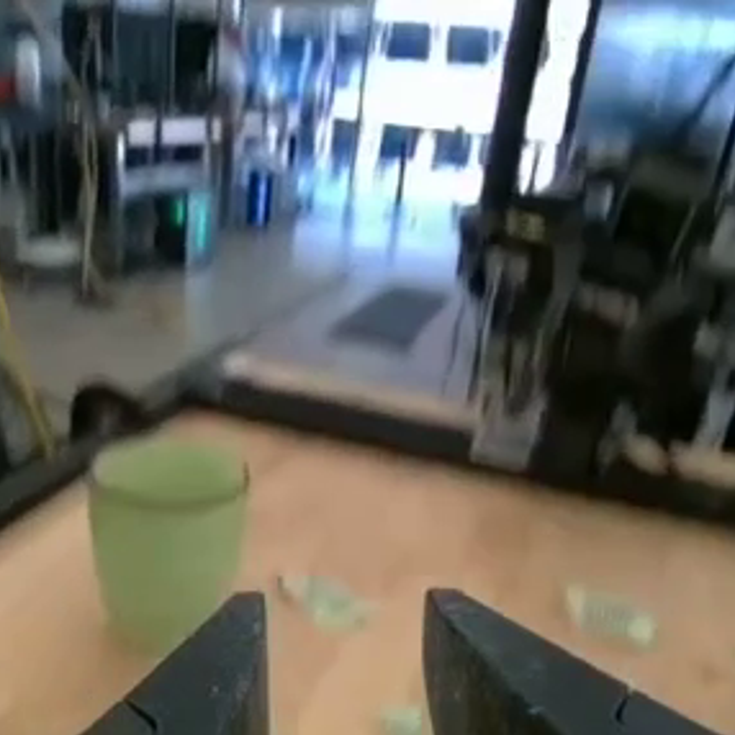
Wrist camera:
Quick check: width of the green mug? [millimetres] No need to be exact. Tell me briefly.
It's about 78 millimetres across.
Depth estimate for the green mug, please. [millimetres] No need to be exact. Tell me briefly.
The camera is 436 millimetres from the green mug.
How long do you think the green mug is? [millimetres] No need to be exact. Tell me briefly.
It's 122 millimetres long.
